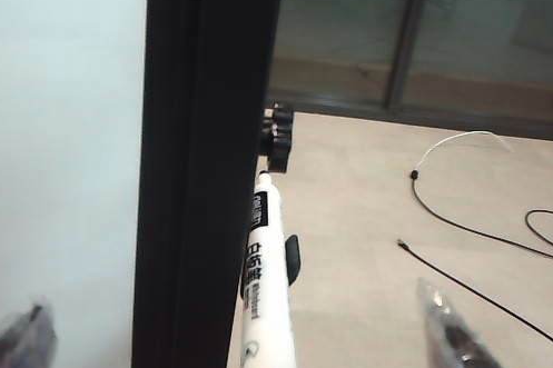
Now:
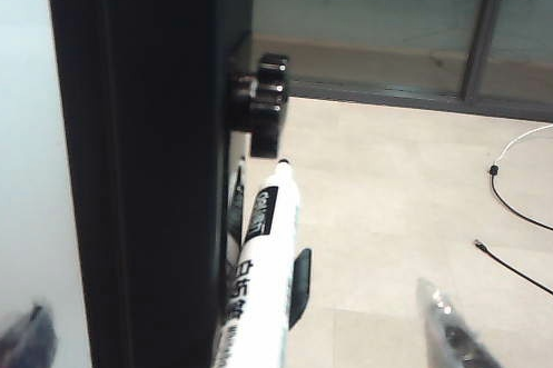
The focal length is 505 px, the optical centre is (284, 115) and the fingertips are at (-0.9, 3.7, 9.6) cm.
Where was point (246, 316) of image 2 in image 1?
[263, 278]
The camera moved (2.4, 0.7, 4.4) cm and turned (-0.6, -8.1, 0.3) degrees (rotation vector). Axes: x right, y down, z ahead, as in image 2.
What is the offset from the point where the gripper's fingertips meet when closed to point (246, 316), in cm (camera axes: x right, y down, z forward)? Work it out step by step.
Same point in image 1: (263, 278)
Lens distortion: small
With the camera's turn undone = (263, 278) rotated by (0.6, 8.1, -0.3) degrees = (335, 273)
Disparity in x = 335 - 246 = 89 px
Pixels from centre = 335 - 284 = 51 px
Depth = (focal length * move right - pixels from centre * move ahead) / disparity = (505 * 2.4 - 51 * 4.4) / 89 = (1212 - 224.4) / 89 = 987.6 / 89 = 11.1 cm
Right of the camera = (x - centre x) * depth / focal length = (246 - 284) * 11.1 / 505 = -0.8 cm
Down from the camera = (y - centre y) * depth / focal length = (316 - 115) * 11.1 / 505 = 4.4 cm
From the fingertips = (right, down, depth) - fingertips = (-0.8, 4.4, 11.1) - (-0.9, 3.7, 9.6) = (0.1, 0.7, 1.5) cm
Between the fingers? maybe
